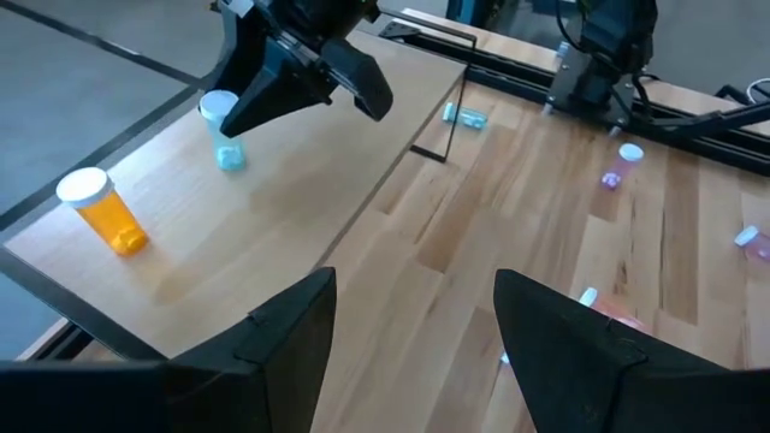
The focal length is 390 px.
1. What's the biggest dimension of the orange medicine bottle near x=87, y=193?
2.5 inches
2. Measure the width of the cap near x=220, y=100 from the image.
0.9 inches
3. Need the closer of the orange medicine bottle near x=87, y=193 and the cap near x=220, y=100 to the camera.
the orange medicine bottle
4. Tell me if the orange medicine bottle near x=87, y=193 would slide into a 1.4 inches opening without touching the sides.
yes
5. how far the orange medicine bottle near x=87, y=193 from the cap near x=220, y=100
4.1 inches
